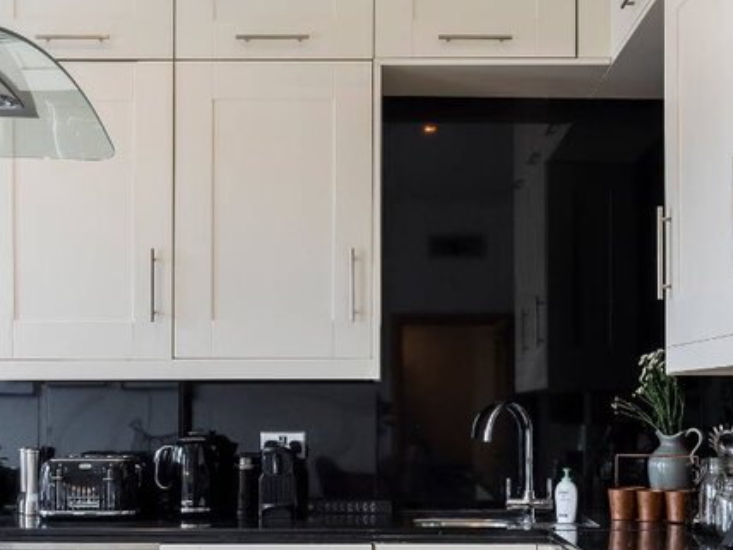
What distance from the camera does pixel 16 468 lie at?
3.65 meters

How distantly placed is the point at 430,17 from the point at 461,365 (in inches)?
42.5

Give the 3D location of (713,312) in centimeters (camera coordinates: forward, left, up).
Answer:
(240, -72, -8)

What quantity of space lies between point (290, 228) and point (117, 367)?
0.65m

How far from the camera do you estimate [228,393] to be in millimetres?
3702

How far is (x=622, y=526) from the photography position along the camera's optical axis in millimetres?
3225

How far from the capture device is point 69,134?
7.43 feet

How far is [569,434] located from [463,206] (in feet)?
2.66

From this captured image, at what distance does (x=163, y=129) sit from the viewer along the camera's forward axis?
3.41 m

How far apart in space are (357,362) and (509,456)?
2.19 feet

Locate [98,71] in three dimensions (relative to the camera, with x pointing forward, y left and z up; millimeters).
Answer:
(3427, 776, 584)

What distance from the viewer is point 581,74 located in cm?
353

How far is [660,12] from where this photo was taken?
9.61ft

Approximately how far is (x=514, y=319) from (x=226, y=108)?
3.69ft

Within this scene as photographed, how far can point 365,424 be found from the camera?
3694 millimetres

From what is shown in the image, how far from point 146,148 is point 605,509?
5.96 feet

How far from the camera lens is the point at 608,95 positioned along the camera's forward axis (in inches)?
148

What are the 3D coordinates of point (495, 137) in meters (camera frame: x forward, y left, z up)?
(3.79, -0.42, 0.44)
